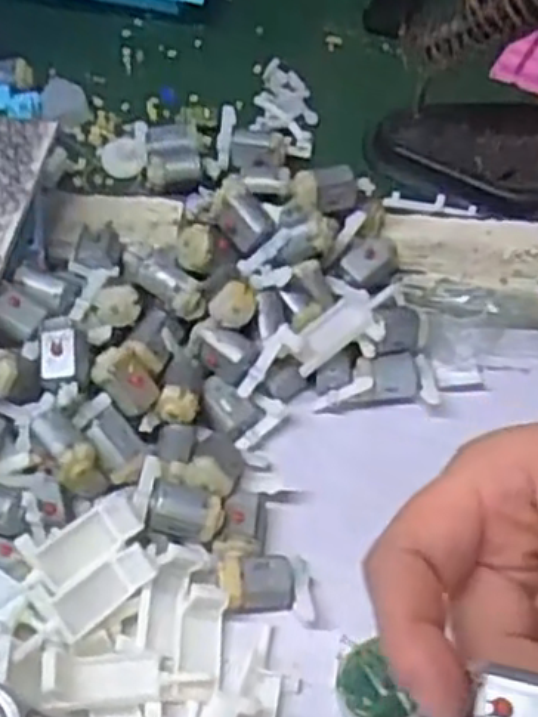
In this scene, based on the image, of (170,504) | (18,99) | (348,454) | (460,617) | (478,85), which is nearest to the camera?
(460,617)

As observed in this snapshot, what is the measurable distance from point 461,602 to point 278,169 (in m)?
0.295

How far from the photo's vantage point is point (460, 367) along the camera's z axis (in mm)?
425

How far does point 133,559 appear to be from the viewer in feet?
1.148

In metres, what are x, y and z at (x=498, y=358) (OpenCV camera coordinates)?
(0.105, 0.000, 0.429)

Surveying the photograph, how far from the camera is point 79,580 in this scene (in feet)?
1.120

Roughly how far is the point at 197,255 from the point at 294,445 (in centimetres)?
9.3

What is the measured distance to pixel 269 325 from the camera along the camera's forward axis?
398 millimetres

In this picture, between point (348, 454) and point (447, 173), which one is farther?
point (447, 173)

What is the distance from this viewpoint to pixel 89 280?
0.416m

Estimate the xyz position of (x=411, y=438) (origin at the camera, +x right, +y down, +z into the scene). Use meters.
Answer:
(0.062, 0.035, 0.405)

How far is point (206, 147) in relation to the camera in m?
0.520

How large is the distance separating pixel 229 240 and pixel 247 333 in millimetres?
47

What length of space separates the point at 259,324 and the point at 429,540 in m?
0.189

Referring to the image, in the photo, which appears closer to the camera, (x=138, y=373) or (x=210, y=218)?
(x=138, y=373)

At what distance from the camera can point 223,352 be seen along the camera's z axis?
1.309ft

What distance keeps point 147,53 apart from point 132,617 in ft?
1.124

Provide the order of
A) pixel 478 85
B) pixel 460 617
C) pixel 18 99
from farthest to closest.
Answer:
pixel 478 85 > pixel 18 99 > pixel 460 617

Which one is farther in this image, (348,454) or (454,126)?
(454,126)

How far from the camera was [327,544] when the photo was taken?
373 mm

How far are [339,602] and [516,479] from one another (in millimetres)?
143

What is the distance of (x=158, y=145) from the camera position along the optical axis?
0.494 meters

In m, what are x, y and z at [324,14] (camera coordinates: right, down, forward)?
(0.034, -0.210, 0.594)
